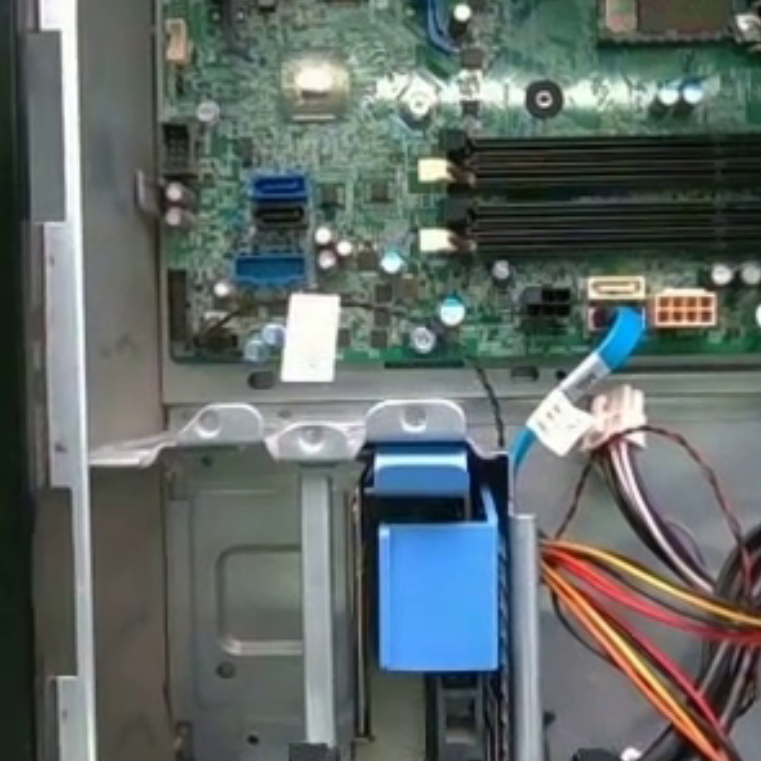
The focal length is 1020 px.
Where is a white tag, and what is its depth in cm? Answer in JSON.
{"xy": [313, 313], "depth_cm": 26.5}
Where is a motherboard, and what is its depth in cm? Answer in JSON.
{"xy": [483, 104], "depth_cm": 32.0}
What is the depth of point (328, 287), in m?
0.320
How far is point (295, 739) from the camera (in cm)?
33.8
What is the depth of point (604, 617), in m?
0.274
